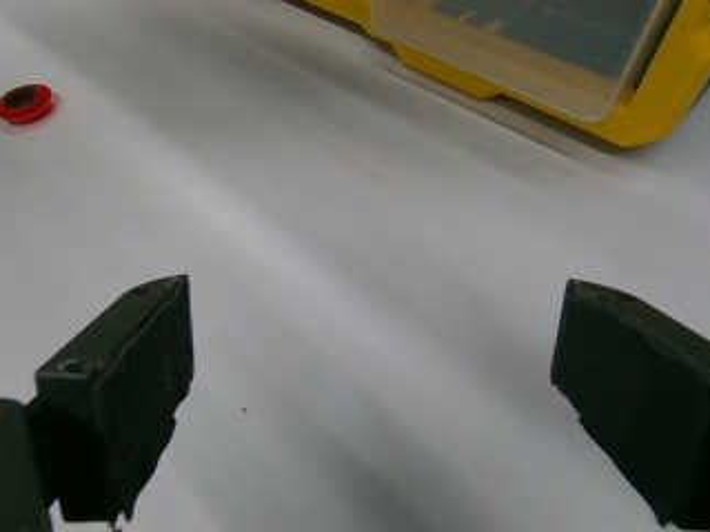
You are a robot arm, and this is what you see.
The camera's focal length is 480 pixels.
Query: How far is the spot at pixel (262,209) from where the picture was taken?
Result: around 19.6 cm
Query: Depth difference? the spot at pixel (127,233) vs. the spot at pixel (458,482).
Result: around 5.5 cm
Query: I need to know which of the spot at pixel (487,185) and the spot at pixel (478,437) is farther from the camera.
Result: the spot at pixel (487,185)
